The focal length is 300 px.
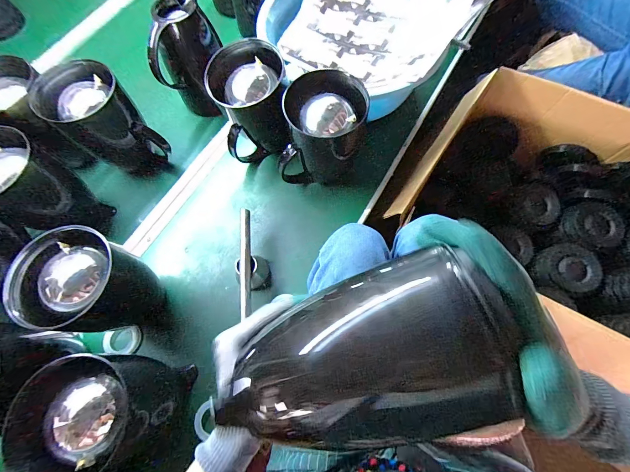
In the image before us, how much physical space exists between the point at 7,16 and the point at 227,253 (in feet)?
3.07

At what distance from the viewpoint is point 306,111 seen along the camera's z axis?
18.67 inches

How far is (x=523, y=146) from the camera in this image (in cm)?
78.3

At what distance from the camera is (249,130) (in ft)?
1.78

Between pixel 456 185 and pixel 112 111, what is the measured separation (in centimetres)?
83.1

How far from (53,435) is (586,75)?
1.17 metres

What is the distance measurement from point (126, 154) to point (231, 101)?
10.45 inches

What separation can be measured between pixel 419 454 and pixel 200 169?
25.27 inches

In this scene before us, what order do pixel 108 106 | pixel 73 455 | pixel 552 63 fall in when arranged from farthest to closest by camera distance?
pixel 552 63 > pixel 108 106 > pixel 73 455

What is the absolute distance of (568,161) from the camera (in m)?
0.75

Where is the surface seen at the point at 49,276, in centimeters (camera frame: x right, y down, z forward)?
(-33.6, 5.1, 37.9)

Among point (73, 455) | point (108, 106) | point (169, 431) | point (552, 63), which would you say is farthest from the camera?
point (552, 63)

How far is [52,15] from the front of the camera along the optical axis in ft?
2.93

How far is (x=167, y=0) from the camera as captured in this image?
543 millimetres

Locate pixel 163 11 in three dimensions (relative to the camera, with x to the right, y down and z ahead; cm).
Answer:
(-27.2, -40.2, 53.5)

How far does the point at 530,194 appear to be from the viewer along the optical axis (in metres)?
0.78

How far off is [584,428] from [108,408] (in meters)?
0.45

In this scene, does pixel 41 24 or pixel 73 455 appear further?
pixel 41 24

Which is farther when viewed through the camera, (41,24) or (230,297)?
(41,24)

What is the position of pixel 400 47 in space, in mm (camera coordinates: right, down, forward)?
(174, -386, 611)

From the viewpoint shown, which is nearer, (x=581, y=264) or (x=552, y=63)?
(x=581, y=264)

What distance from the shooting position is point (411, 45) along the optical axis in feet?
1.98

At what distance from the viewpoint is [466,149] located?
0.83 metres
